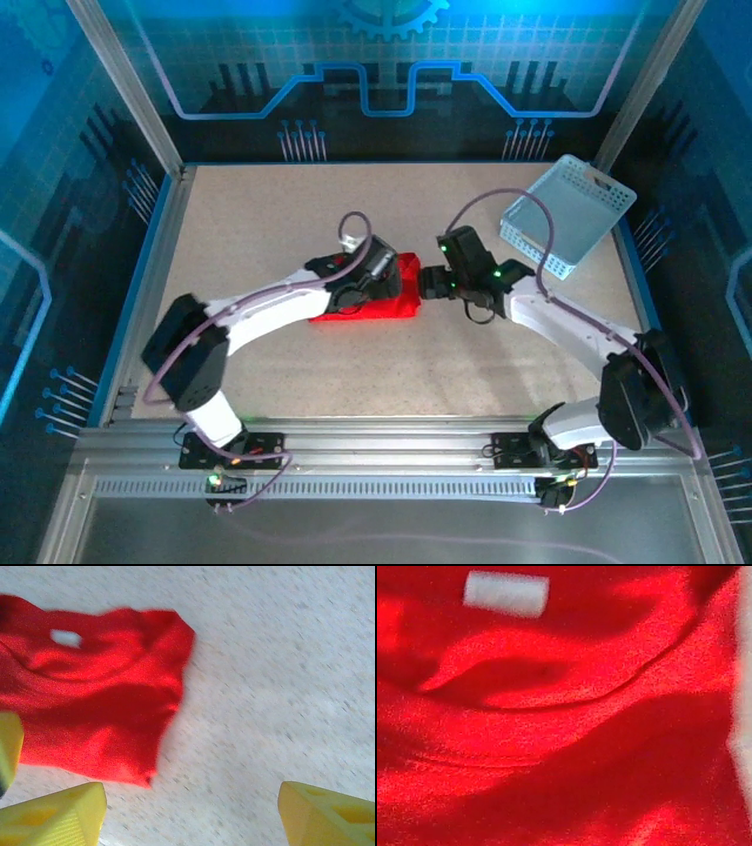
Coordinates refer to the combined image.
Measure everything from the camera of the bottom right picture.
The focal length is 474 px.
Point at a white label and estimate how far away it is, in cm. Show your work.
Location: (506, 593)
Opposite edges: (464, 589), (546, 598)
Apparent size = √((546 - 464)² + (598 - 589)²) = 82 px
True size ≈ 2.6 cm
Depth = focal length × true size / apparent size = 474 × 2.6 / 82 = 15.0 cm
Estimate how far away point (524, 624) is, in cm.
14.6
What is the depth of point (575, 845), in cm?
15.3
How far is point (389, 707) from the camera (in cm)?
13.8
